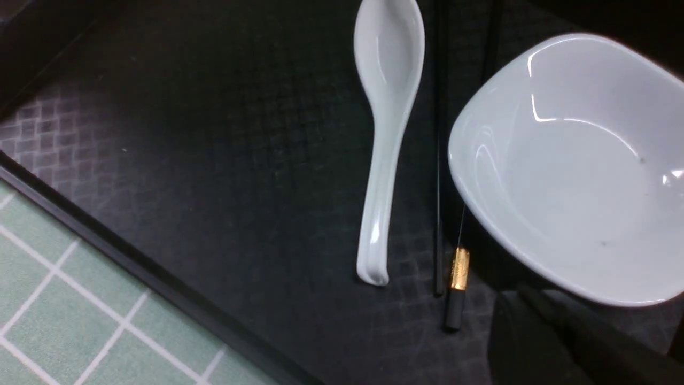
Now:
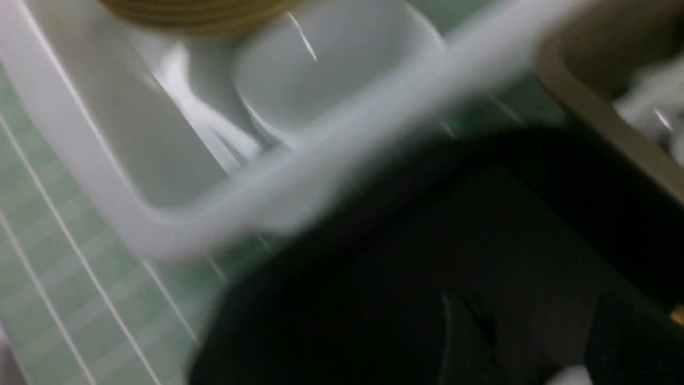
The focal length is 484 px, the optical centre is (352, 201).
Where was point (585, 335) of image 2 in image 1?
on the gripper
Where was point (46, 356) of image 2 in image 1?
out of view
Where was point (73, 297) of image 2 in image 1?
out of view
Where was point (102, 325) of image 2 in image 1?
out of view
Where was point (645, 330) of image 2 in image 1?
on the gripper
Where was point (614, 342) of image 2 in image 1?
on the gripper
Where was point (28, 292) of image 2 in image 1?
out of view
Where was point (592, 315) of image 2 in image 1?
on the gripper
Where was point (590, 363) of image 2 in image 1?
on the gripper
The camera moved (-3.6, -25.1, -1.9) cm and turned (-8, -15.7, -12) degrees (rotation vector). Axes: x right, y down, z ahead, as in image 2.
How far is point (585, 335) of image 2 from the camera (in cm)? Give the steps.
Same point in image 1: it moves with the camera, so can't triangulate
Depth ≈ 10.5 cm
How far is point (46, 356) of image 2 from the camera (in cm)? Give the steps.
Same point in image 1: out of view, so can't triangulate
Depth ≈ 38.7 cm
